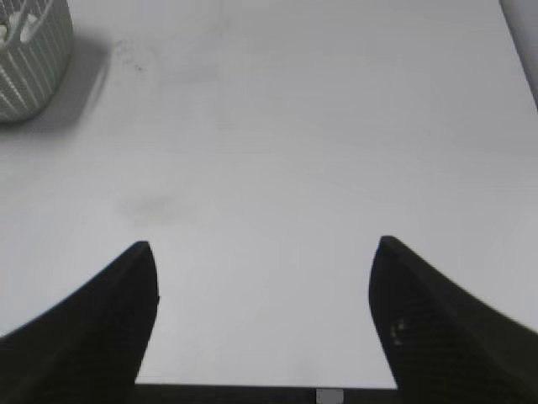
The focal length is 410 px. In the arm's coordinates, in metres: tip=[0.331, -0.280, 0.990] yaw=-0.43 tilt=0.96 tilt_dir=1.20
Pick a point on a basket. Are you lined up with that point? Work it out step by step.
Basket: pixel (29, 59)
Spot straight below the gripper: (287, 367)
Gap right in the picture ~ -0.217 m
Gap up in the picture ~ 0.250 m
Picture right, in the arm's axes = (cos(yaw), sin(yaw)) = (cos(-0.43), sin(-0.43)) = (0.909, -0.417)
Picture up, in the arm's axes = (-sin(yaw), cos(yaw)) = (0.417, 0.909)
Move = gap right * picture right + gap up * picture up = -0.217 * (0.909, -0.417) + 0.250 * (0.417, 0.909) = (-0.093, 0.318) m
Goal = tip + move = (0.331, -0.280) + (-0.093, 0.318) = (0.238, 0.038) m
Distance to move = sqrt((-0.093)**2 + 0.318**2) = 0.331 m
Lined up (within 0.02 m)? 0.331 >= 0.02, so no
